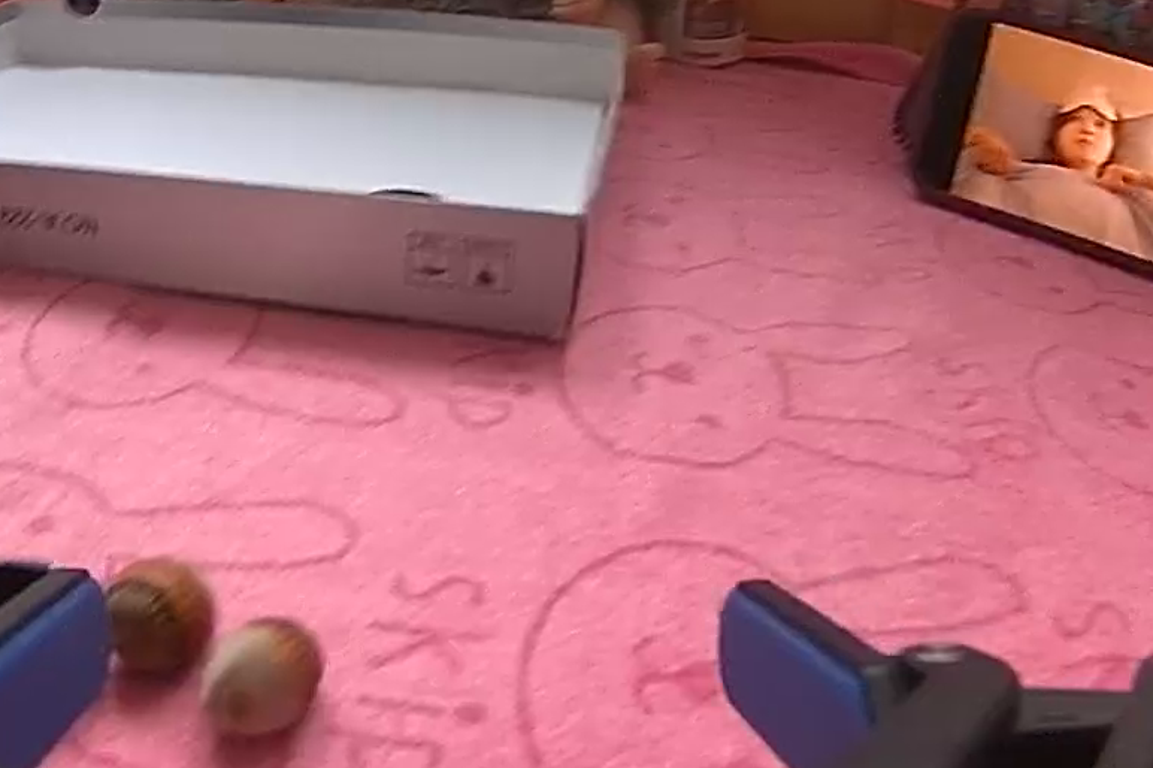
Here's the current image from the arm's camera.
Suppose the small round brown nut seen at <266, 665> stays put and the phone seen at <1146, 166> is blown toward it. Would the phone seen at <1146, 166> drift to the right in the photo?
no
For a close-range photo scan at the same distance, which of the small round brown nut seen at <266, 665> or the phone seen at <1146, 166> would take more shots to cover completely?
the phone
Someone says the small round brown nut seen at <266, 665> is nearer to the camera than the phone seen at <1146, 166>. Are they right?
yes
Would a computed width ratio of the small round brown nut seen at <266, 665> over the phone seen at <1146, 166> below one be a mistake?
no
